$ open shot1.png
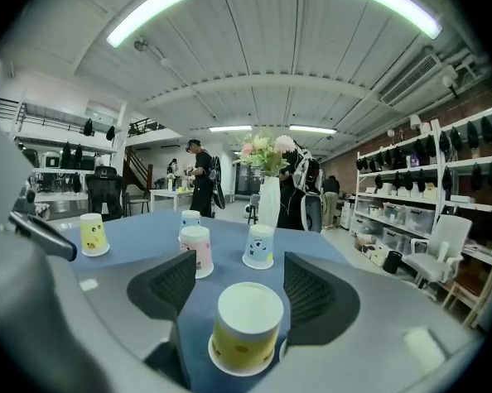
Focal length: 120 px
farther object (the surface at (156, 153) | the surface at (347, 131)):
The surface at (156, 153).
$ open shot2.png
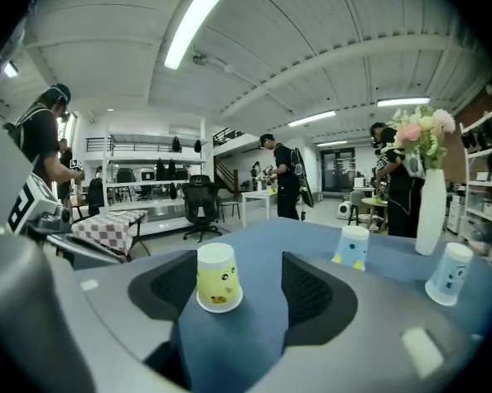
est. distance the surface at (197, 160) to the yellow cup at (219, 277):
2.6 m.
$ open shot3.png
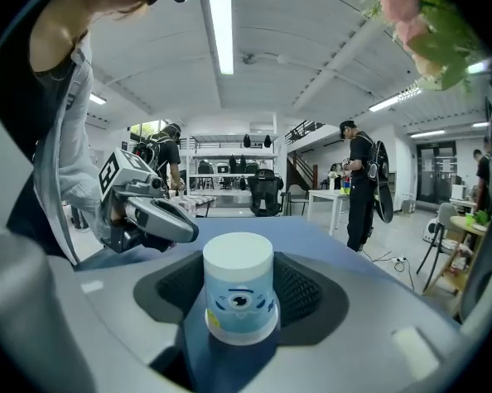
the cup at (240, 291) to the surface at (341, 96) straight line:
3.8 m.
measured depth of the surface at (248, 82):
2.0 m.
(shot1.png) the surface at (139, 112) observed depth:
2.2 m.
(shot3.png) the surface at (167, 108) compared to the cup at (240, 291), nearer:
The cup at (240, 291).
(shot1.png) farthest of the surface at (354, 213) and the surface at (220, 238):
The surface at (354, 213).
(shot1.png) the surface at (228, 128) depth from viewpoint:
3.1 m.
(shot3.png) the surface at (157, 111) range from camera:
2.6 m.
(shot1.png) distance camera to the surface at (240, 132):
4.3 m.
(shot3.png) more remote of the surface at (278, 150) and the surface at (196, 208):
The surface at (278, 150).
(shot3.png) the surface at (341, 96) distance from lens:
2.0 m.
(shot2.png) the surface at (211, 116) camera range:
2.9 m.
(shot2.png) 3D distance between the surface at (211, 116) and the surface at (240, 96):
1.0 m.
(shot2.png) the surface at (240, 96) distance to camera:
2.4 m.
